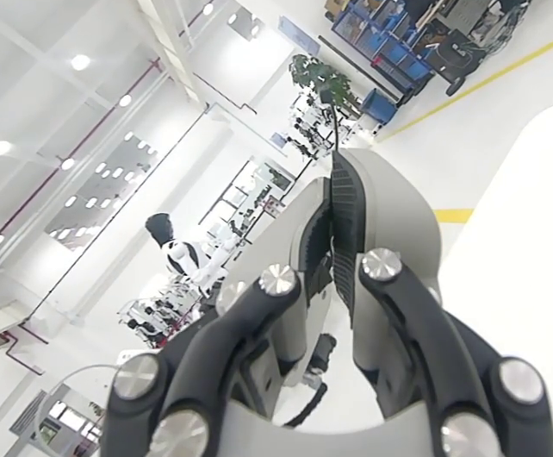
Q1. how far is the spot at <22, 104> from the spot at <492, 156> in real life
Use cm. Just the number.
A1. 606.5

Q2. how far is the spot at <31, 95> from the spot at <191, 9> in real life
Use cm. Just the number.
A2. 283.4

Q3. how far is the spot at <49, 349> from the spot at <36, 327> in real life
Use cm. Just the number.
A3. 45.2

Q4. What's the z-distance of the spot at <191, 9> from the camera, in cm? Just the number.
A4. 647.7

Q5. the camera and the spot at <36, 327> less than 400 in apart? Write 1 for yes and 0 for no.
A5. 1

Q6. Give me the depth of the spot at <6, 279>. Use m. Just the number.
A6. 7.577

